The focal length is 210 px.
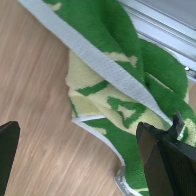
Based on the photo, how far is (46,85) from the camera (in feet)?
0.770

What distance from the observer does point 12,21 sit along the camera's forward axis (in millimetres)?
219

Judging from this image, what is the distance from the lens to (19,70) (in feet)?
0.751

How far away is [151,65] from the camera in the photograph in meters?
0.220

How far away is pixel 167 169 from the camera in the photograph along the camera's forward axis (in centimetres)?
10.3

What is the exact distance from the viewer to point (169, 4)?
0.258 m

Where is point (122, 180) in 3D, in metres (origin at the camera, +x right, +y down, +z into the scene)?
(0.029, 0.101, 0.253)

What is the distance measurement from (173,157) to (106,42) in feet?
0.378

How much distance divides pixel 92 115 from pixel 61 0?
12.0 cm

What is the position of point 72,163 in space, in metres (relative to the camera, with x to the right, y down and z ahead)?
(-0.032, 0.082, 0.254)

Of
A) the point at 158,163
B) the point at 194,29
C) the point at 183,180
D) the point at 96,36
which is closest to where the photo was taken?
the point at 183,180

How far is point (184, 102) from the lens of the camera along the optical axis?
20.2cm

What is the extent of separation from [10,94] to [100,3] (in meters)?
0.140

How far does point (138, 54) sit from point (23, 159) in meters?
0.184

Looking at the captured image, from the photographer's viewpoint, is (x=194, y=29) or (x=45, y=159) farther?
(x=194, y=29)

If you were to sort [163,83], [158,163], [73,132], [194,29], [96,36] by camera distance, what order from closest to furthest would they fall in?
[158,163] < [96,36] < [163,83] < [73,132] < [194,29]

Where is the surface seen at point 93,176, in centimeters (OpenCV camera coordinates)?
(-0.6, 10.0, 25.9)

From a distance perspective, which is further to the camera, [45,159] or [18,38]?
[45,159]

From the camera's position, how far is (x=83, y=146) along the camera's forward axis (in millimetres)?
251

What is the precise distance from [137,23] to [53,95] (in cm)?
13.9

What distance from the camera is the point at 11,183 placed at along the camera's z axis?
10.03 inches

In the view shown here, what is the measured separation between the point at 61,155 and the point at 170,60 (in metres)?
0.164

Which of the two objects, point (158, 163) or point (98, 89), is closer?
point (158, 163)
